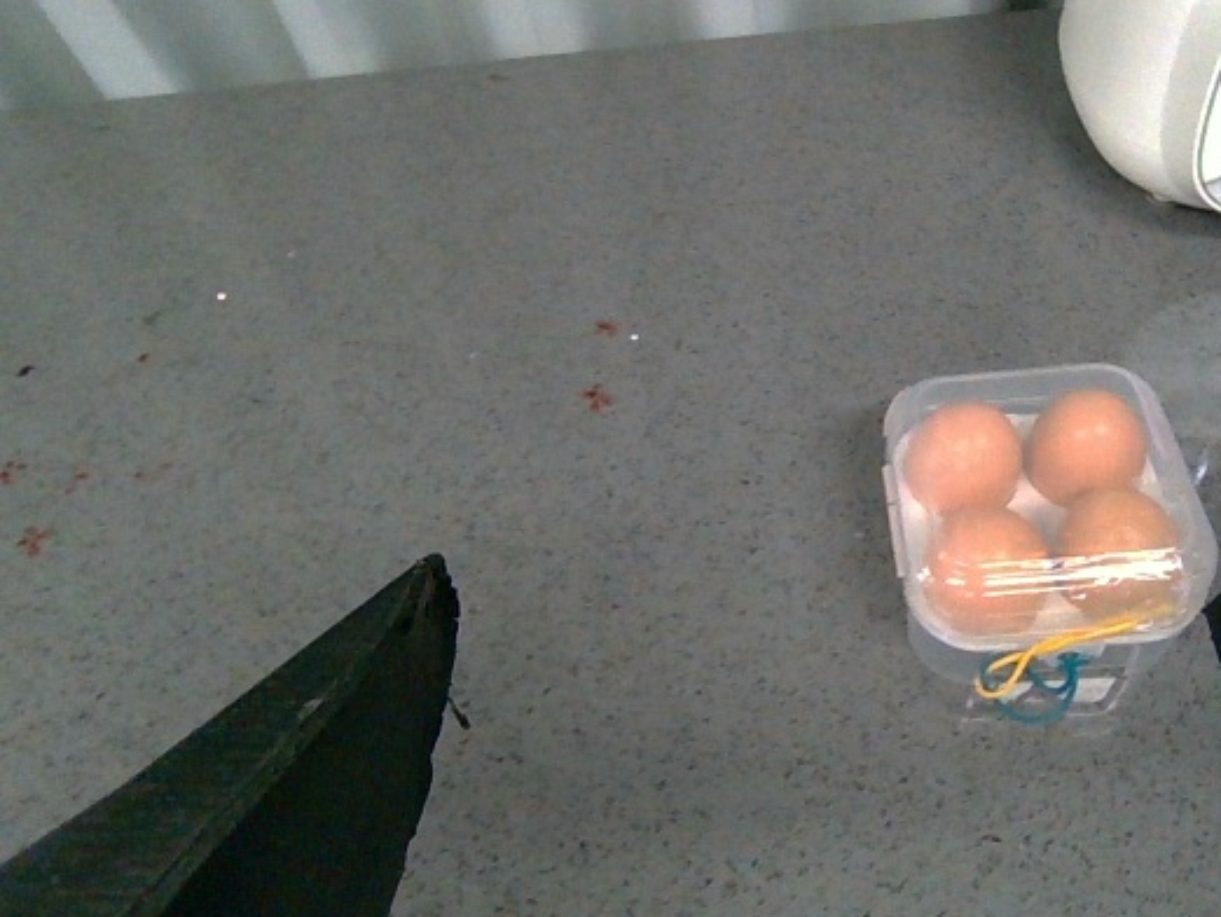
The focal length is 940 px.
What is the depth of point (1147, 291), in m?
0.461
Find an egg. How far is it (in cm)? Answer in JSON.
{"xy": [1088, 440], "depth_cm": 32.8}
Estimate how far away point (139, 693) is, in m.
0.355
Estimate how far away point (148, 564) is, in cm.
39.6
